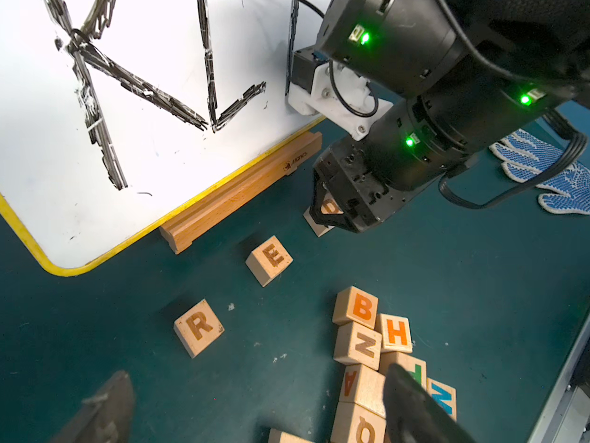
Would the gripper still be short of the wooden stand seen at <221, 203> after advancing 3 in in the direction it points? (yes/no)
Yes
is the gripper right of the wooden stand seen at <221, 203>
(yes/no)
Yes
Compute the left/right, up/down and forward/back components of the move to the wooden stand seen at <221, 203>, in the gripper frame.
1.1 in left, 1.7 in down, 6.7 in forward
